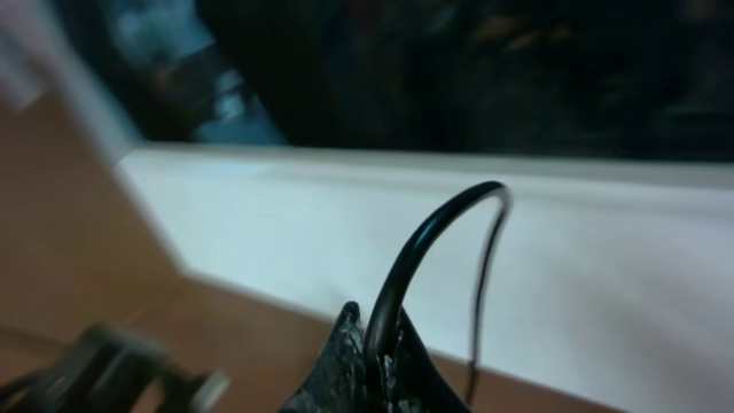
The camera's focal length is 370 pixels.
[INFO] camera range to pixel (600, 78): 47 cm.
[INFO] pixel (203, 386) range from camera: 40 cm.
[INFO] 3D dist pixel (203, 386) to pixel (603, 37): 62 cm.
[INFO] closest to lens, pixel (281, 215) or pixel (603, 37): Pixel (603, 37).
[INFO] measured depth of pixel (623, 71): 46 cm.
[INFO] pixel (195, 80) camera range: 80 cm.
